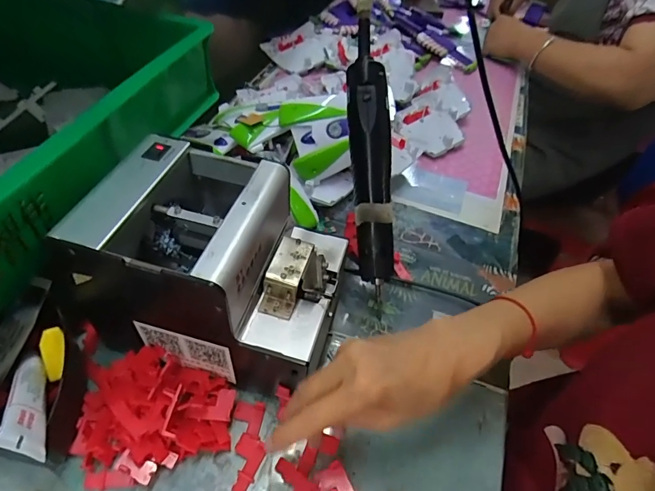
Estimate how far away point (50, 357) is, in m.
0.32
